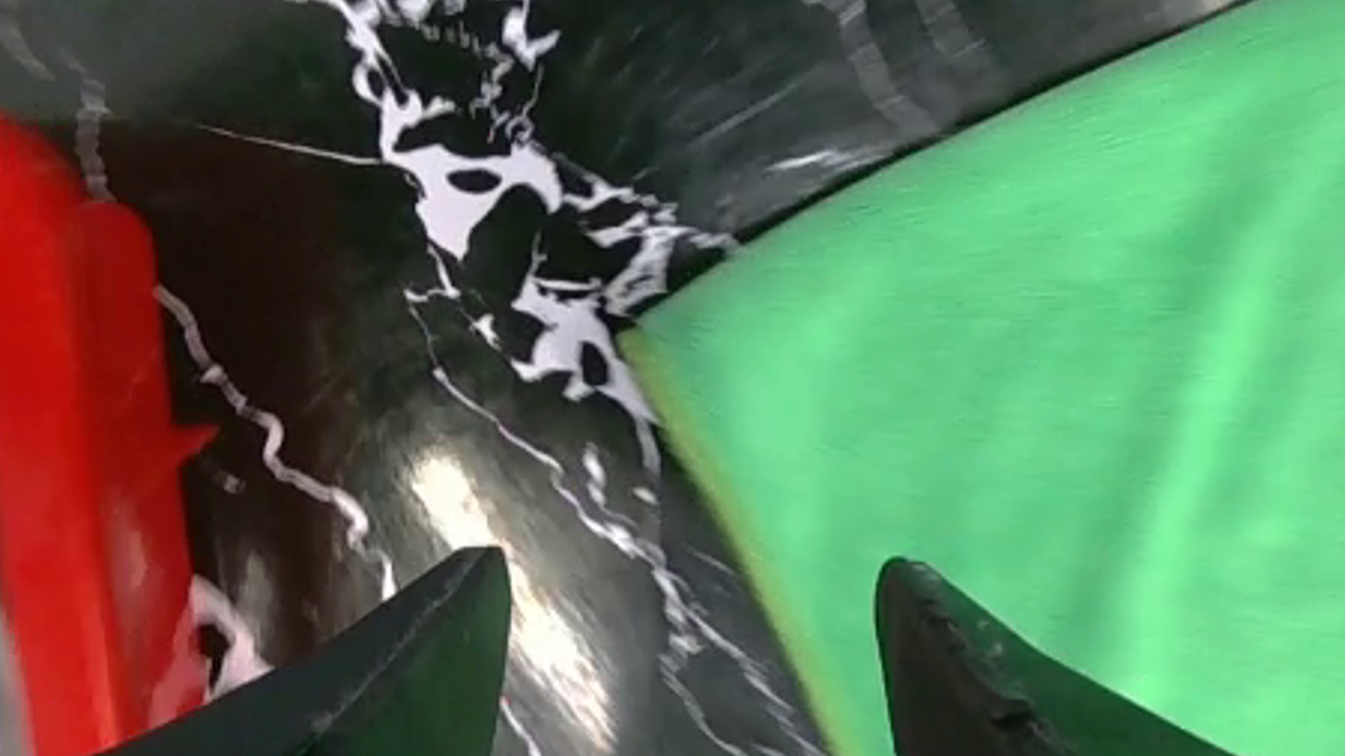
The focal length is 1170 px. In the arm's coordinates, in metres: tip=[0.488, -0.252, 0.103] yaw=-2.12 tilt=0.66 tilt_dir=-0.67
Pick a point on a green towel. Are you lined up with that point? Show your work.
Green towel: pixel (1244, 357)
Going straight down, the gripper lands at: (655, 426)
Error right in the picture ≈ 0.121 m
Error up in the picture ≈ 0.015 m
Picture right, in the arm's axes = (cos(yaw), sin(yaw)) = (cos(-2.12), sin(-2.12)) = (-0.522, -0.853)
Picture up, in the arm's axes = (-sin(yaw), cos(yaw)) = (0.853, -0.522)
Move = error right * picture right + error up * picture up = 0.121 * (-0.522, -0.853) + 0.015 * (0.853, -0.522) = (-0.050, -0.111) m
Target = tip + move = (0.488, -0.252) + (-0.050, -0.111) = (0.438, -0.363) m
Length of the move = sqrt((-0.050)^2 + (-0.111)^2) = 0.122 m
Lined up (within 0.02 m)? 0.122 >= 0.02, so no
